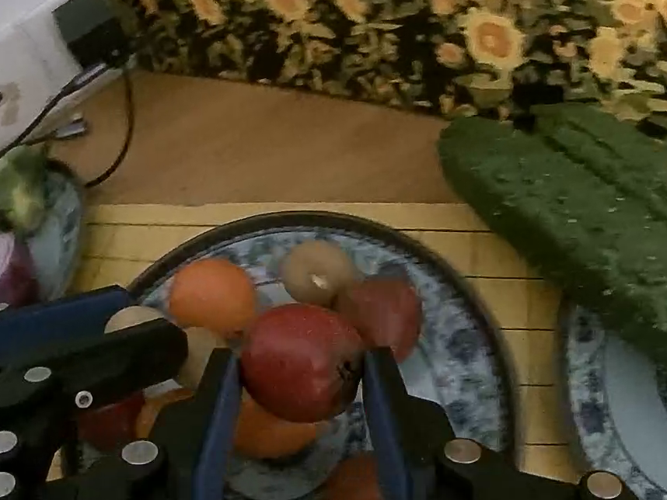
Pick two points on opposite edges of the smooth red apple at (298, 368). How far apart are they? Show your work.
Physical span ≈ 3.0 cm
Edges: (289, 422), (309, 305)
Span in the image = √((309 − 289)² + (422 − 305)²) = 119 px
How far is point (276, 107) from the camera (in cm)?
28.5
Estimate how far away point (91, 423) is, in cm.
15.3
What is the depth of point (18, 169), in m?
0.247
